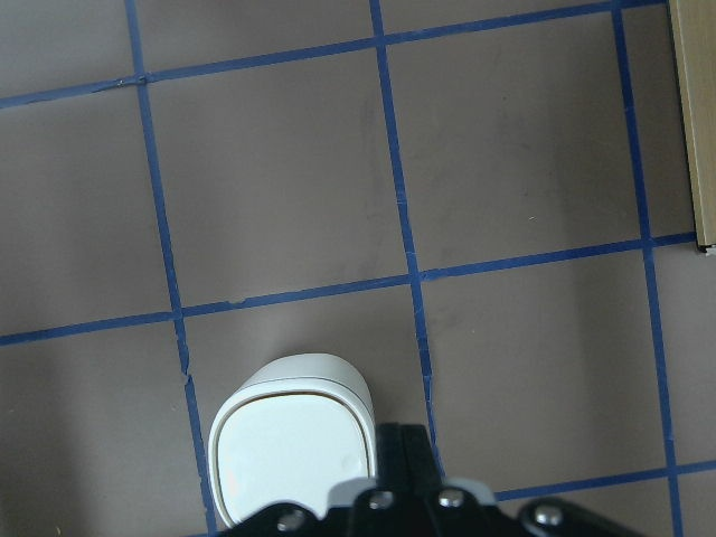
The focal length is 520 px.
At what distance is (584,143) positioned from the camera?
51.4 centimetres

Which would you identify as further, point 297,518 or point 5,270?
point 5,270

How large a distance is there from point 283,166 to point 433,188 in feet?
0.497

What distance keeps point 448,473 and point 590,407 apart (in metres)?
0.161

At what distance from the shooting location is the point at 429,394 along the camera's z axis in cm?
53.1

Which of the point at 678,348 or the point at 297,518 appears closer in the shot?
the point at 297,518

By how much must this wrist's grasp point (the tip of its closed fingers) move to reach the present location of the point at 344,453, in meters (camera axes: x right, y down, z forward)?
(-0.027, 0.085, 0.238)

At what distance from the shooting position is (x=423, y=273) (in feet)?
1.718

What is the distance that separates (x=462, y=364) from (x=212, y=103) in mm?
363

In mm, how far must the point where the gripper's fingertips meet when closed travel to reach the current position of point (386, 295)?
367

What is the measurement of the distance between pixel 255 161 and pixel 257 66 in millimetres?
93

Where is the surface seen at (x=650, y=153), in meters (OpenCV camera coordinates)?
(0.285, -0.111, 0.514)

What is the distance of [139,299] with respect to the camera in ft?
1.721

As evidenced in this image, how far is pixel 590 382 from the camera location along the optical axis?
20.82 inches

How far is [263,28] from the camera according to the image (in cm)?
50.7

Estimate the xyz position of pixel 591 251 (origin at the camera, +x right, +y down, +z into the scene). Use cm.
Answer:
(22.8, -1.4, 52.1)

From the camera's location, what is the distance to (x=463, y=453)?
1.754 feet

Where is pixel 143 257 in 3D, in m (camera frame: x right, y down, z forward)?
(-0.223, -0.007, 0.521)

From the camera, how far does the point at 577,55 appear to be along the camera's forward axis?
508 mm

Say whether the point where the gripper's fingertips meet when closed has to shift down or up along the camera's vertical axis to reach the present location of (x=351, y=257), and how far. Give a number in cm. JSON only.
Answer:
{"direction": "up", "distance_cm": 6.7}

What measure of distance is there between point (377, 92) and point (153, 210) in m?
0.252

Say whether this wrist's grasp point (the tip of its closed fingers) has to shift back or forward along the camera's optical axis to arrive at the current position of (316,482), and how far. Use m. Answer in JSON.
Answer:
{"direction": "forward", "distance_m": 0.241}

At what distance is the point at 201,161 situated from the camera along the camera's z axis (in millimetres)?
516

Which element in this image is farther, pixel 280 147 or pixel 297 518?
pixel 280 147

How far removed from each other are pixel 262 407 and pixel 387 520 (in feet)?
1.010
